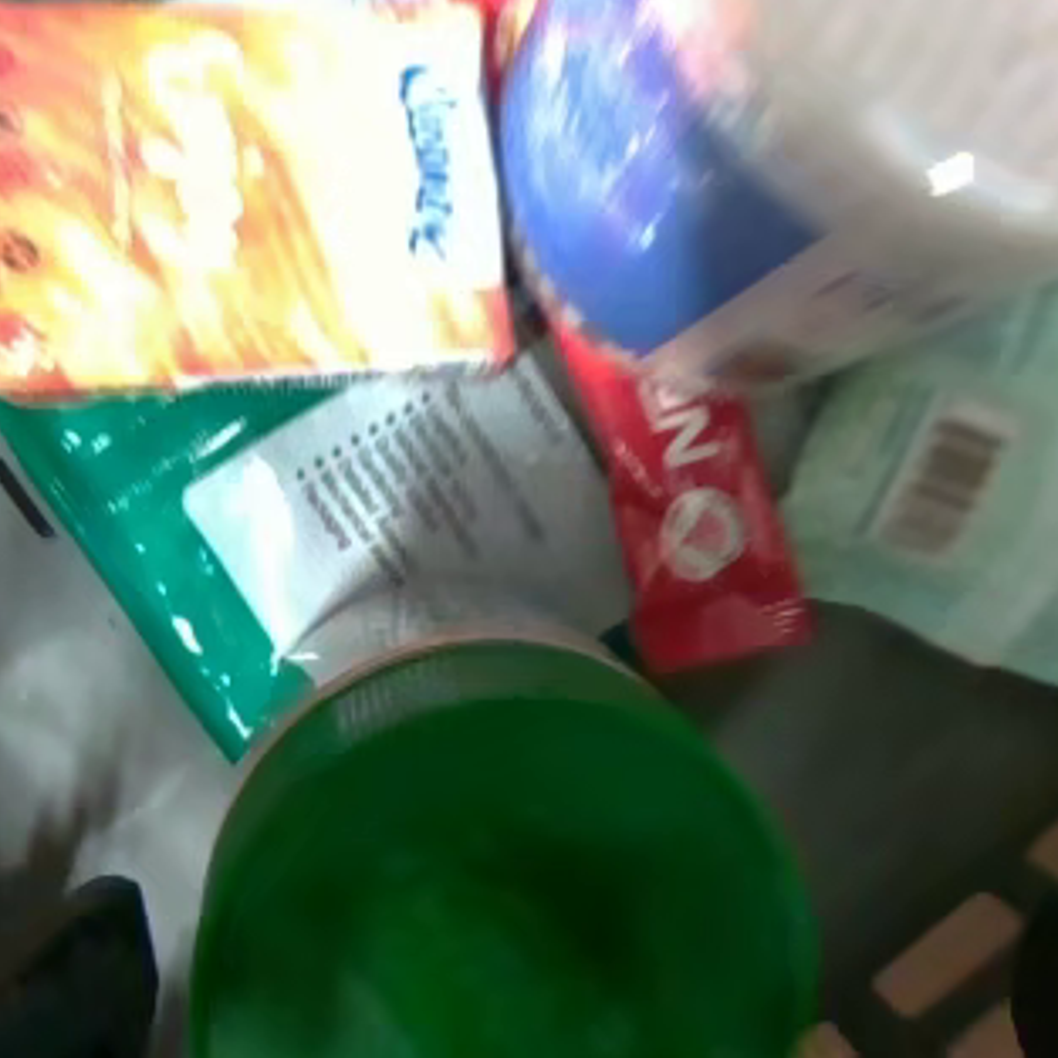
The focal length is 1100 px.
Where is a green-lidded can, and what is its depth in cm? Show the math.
Pixel: (505, 968)
Edge pixels: (207, 883), (799, 883)
Apparent size = 799 - 207 = 592 px
Actual size ~ 6.0 cm
Distance = focal length * actual size / apparent size = 1100 * 6.0 / 592 = 11.1 cm
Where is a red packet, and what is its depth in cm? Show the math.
Pixel: (721, 606)
Edge pixels: (613, 503), (758, 466)
Apparent size = sqrt((758 - 613)**2 + (503 - 466)**2) = 150 px
Actual size ~ 2.5 cm
Distance = focal length * actual size / apparent size = 1100 * 2.5 / 150 = 18.3 cm
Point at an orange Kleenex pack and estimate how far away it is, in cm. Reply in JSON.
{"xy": [224, 201], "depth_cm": 14.9}
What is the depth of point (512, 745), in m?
0.109
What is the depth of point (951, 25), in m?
0.103
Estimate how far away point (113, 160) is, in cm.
14.6
